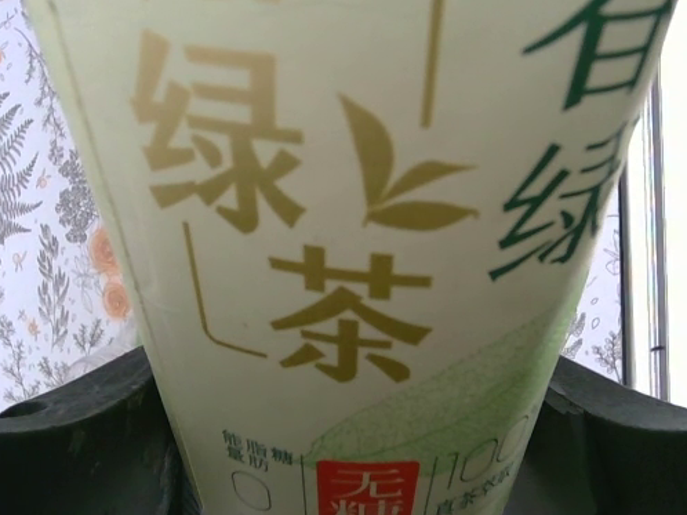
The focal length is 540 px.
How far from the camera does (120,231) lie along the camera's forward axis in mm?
61

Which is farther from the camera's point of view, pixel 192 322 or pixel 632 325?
pixel 632 325

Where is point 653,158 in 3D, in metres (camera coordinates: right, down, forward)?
(0.181, -0.058, 0.311)

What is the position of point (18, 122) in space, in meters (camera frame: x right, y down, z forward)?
(-0.286, -0.119, 0.469)

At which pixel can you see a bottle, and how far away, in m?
[362, 184], 0.049 m

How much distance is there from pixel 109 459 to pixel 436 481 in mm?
44

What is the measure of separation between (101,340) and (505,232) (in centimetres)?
46.0

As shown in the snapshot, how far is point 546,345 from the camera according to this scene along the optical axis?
0.225ft

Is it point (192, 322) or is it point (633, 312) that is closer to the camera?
point (192, 322)

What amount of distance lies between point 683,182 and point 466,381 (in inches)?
12.11

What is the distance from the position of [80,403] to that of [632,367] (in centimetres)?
32.5

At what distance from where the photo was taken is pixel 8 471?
55 mm

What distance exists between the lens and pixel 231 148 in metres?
0.048

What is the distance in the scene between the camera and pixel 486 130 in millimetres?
47

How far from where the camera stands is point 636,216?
0.316m

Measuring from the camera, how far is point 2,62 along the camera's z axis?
18.60 inches

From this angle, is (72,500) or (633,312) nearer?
(72,500)

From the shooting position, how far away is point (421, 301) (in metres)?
0.057
